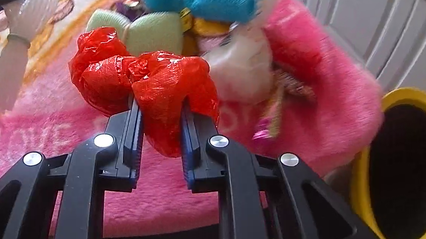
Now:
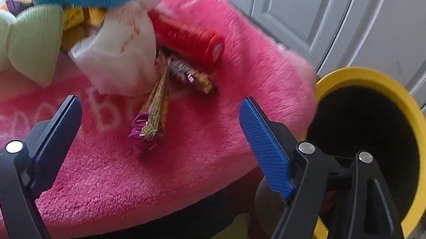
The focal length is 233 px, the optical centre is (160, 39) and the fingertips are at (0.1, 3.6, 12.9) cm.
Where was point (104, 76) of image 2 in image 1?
[233, 85]
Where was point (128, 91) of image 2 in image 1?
[249, 99]
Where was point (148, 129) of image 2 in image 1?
[272, 132]
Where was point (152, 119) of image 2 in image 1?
[275, 124]
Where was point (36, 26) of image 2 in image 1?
[157, 33]
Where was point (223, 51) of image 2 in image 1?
[320, 68]
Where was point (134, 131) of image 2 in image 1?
[261, 134]
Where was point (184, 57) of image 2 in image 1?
[289, 70]
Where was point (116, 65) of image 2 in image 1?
[245, 76]
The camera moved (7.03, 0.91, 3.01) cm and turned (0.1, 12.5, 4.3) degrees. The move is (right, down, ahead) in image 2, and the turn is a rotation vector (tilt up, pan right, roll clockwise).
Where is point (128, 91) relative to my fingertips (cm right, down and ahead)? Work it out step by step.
Same point in image 1: (249, 99)
Lens distortion: too large to triangulate
Depth by eye ≈ 19.1 cm
Right of the camera = (x - centre x) · depth / focal length = (128 - 160) · 19.1 / 233 = -2.6 cm
Down from the camera = (y - centre y) · depth / focal length = (91 - 39) · 19.1 / 233 = 4.3 cm
From the fingertips = (right, down, depth) - fingertips = (-2.6, 4.3, 19.1) - (0.1, 3.6, 12.9) = (-2.7, 0.7, 6.2) cm
Would the fingertips close on that exact spot? no
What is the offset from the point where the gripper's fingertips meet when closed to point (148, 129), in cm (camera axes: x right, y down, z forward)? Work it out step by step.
Same point in image 1: (272, 132)
Lens distortion: too large to triangulate
Depth by eye ≈ 15.6 cm
Right of the camera ≈ -0.9 cm
Down from the camera ≈ 6.4 cm
From the fingertips = (right, down, depth) - fingertips = (-0.9, 6.4, 15.6) - (0.1, 3.6, 12.9) = (-1.0, 2.8, 2.7) cm
Would the fingertips close on that exact spot? no
